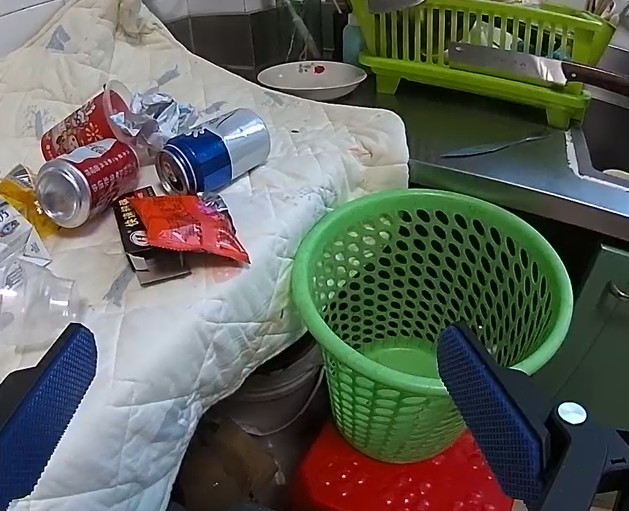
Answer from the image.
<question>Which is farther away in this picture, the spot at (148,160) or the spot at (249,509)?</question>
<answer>spot at (148,160)</answer>
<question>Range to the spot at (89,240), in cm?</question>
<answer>35.1</answer>
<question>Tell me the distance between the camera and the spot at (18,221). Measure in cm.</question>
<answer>29.9</answer>
